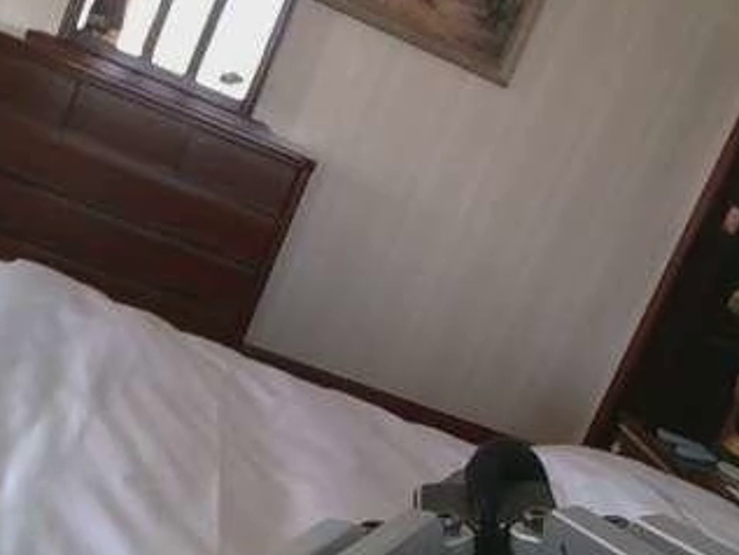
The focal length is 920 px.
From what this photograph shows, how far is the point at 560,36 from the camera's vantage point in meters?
3.475

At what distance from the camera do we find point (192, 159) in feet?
9.580

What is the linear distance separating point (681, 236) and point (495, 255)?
777 millimetres

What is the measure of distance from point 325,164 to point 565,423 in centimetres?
148.6

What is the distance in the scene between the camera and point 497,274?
364.9 centimetres

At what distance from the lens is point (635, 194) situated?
366.1cm

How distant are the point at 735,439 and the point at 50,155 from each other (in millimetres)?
2190

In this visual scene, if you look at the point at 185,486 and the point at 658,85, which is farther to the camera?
the point at 658,85

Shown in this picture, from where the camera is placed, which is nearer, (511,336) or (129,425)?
(129,425)

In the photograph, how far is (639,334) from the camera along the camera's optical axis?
3.701m

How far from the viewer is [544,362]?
3764 millimetres

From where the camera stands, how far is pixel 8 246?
2903mm

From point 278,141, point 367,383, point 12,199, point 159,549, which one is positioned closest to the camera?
point 159,549

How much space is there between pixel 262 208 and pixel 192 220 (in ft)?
0.731

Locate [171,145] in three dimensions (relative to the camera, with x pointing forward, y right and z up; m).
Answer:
(2.901, -0.609, 0.408)

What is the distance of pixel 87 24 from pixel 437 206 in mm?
1400

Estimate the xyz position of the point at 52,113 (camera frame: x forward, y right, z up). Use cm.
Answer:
(282.8, -94.8, 49.4)

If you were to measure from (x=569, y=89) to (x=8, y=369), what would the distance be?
2.803m

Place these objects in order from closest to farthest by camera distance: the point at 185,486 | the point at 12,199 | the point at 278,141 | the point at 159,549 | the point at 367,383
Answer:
the point at 159,549, the point at 185,486, the point at 12,199, the point at 278,141, the point at 367,383

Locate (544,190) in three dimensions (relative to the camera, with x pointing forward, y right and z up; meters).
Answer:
(3.603, 0.695, 0.345)

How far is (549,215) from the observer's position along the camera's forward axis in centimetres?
362.7

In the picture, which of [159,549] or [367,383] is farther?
[367,383]

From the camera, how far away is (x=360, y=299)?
11.761 ft
